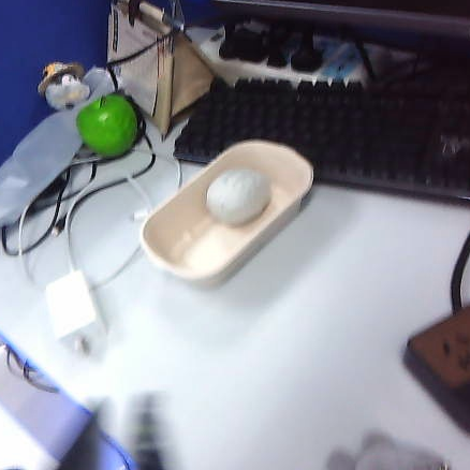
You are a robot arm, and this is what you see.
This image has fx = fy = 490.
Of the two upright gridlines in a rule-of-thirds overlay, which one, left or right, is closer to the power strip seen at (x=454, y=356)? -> right
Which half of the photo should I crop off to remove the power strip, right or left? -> right
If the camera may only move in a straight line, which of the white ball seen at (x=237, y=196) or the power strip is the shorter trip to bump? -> the power strip
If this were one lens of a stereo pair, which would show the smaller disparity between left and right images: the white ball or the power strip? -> the white ball
